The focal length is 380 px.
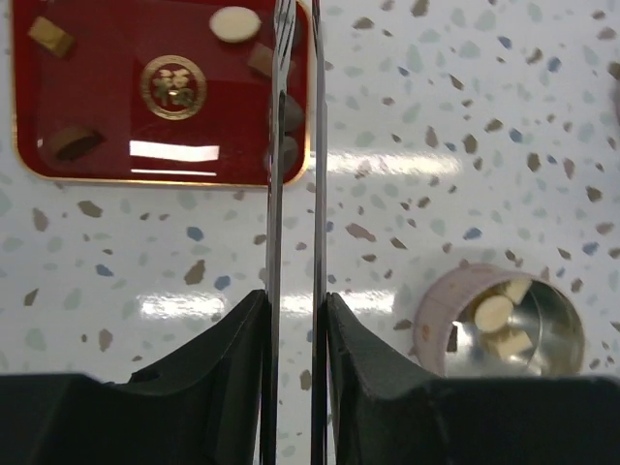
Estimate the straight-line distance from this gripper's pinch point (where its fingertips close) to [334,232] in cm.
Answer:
21.4

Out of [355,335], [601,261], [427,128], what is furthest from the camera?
[601,261]

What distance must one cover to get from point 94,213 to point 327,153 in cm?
21.5

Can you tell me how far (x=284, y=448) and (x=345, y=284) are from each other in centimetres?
17.2

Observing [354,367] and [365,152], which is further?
[365,152]

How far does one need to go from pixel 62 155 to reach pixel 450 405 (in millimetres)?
361

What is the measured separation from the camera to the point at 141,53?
1.062 feet

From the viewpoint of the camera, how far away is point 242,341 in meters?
0.095

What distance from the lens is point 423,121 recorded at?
36.2 cm

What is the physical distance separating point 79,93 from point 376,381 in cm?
36.2

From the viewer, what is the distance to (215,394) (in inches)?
2.75

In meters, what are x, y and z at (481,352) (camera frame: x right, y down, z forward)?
(0.168, 0.118, 0.380)

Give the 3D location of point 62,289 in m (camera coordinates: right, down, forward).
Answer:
(-0.225, 0.048, 0.331)

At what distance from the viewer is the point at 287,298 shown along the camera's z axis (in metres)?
0.358

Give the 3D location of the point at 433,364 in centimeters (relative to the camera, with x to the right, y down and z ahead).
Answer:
(10.3, 11.4, 33.2)

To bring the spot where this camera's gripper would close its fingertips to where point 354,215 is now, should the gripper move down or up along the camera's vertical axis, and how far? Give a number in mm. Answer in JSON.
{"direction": "up", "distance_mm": 43}

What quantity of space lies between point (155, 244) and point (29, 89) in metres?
0.161

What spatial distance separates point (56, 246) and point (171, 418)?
35.0cm

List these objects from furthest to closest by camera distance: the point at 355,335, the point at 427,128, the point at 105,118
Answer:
the point at 427,128, the point at 105,118, the point at 355,335

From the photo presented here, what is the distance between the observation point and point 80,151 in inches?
12.49

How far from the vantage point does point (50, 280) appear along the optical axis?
1.081ft

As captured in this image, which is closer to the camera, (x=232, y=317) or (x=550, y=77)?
(x=232, y=317)

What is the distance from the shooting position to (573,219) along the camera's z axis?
1.279 feet

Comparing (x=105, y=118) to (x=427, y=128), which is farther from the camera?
(x=427, y=128)

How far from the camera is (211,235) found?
0.345 meters

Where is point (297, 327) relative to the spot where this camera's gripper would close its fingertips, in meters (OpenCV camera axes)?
(-0.009, 0.064, 0.213)

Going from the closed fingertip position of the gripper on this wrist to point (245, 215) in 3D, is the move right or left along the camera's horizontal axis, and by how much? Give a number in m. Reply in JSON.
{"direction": "left", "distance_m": 0.057}
